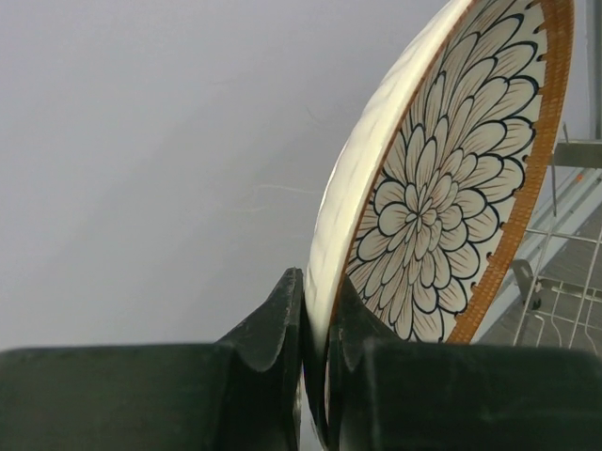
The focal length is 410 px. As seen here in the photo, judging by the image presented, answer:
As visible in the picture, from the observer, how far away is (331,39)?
0.34 meters

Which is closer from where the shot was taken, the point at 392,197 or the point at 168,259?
the point at 392,197

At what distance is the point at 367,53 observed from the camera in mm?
358

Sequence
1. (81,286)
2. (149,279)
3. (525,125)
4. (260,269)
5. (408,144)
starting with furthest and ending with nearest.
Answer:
(260,269) → (149,279) → (81,286) → (525,125) → (408,144)

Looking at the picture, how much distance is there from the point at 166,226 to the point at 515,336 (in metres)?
0.46

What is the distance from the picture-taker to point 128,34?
0.861 feet

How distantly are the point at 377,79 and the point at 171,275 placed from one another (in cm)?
26.0

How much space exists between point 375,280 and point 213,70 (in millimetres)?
209

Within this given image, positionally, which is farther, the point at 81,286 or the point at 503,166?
the point at 81,286

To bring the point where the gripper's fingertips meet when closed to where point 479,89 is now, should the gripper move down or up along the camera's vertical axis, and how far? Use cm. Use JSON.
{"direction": "up", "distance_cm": 7.8}

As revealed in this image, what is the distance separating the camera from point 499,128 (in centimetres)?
18.9

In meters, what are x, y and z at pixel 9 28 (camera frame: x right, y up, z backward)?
(-0.162, 0.110, -0.233)

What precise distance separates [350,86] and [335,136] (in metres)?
0.05

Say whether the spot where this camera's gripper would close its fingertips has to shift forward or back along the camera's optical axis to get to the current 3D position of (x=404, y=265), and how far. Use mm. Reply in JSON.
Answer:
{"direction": "forward", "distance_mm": 42}

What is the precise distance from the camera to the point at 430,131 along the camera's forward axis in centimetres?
16.4

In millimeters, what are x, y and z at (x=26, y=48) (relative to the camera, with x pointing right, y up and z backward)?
(-158, 103, -241)

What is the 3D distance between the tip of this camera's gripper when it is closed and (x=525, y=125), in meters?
0.13

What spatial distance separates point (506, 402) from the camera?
0.03 metres

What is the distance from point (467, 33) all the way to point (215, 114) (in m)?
0.21

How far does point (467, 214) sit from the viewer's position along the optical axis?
0.21 m

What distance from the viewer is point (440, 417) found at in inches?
1.16

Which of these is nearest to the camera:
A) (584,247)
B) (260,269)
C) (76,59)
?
(76,59)

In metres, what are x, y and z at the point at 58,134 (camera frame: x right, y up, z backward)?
(-0.157, 0.059, -0.270)

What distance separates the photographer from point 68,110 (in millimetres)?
266

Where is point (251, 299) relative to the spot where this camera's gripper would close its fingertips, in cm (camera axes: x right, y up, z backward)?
(-5.6, -5.8, -27.8)

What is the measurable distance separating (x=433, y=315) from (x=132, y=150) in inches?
9.15
